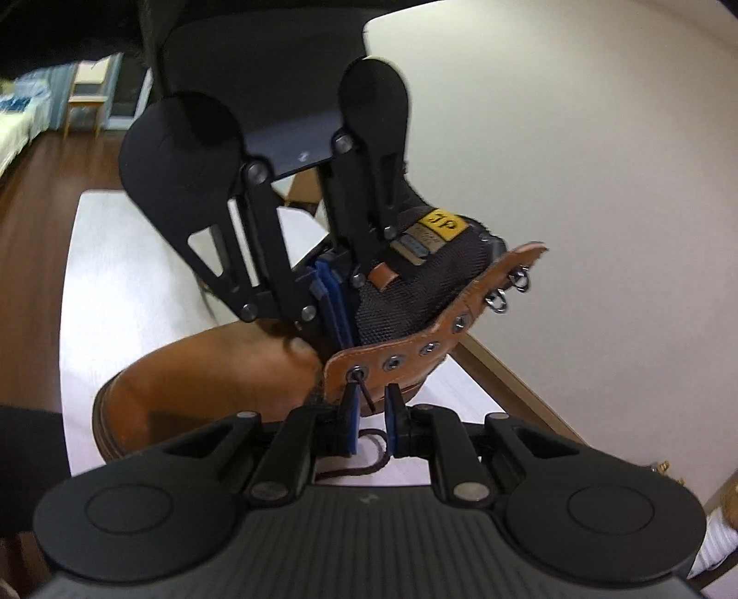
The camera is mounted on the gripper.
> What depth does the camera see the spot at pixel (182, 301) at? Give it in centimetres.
Depth: 27.5 cm.
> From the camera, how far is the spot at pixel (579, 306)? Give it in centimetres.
The depth is 144.3 cm.
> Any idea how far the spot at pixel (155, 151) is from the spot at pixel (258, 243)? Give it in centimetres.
They're about 5.8 cm apart.
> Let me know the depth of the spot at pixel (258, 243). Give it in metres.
About 0.135 m from the camera.
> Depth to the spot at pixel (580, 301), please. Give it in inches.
Looks like 56.6 in.
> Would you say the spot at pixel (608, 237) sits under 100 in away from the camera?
yes
